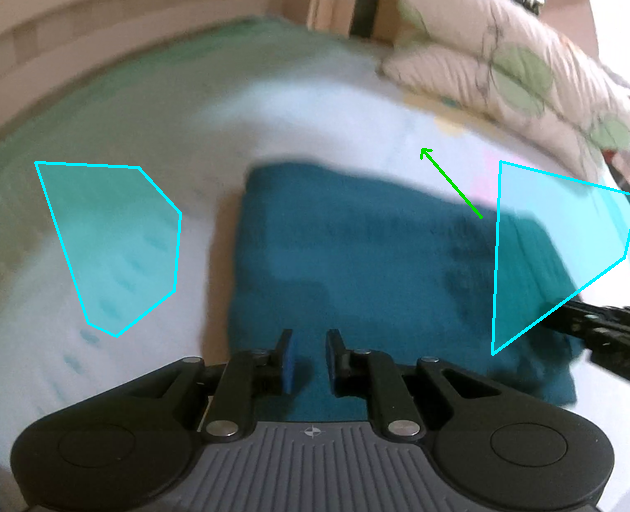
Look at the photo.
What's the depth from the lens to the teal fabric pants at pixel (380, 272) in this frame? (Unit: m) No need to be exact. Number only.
0.22
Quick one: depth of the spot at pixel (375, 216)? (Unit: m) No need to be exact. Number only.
0.24
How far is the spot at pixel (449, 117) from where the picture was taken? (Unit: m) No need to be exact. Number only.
0.52
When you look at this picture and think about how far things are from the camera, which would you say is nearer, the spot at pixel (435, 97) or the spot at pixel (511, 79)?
spot at pixel (511, 79)
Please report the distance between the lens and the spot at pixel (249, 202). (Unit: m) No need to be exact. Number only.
0.24
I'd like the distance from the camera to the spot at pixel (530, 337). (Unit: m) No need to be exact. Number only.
0.19
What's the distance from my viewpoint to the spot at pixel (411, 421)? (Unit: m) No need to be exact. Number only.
0.06
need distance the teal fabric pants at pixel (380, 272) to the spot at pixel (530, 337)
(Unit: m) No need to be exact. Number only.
0.13
